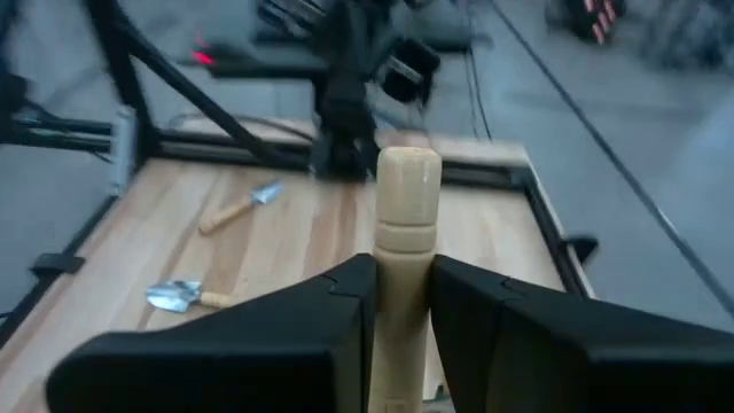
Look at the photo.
Say whether the spot at column 72, row 72 sits closer to the lens than the spot at column 284, row 174 does. Return a boolean.

false

Would you say the spot at column 428, row 72 or the spot at column 427, row 226 is farther from the camera?

spot at column 428, row 72

The spot at column 604, row 215 or the spot at column 25, row 137, which one's closer?

spot at column 25, row 137

Looking at this photo, what's the depth of the spot at column 223, row 391? In inches, please. Leave out the unit.

1.5

how far is it the spot at column 72, row 72 to the spot at column 25, row 137
In inches, please. Leave out the unit.

91.3

